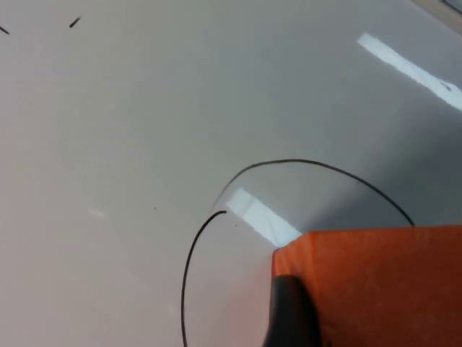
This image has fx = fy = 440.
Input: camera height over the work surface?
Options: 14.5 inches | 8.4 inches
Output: 8.4 inches
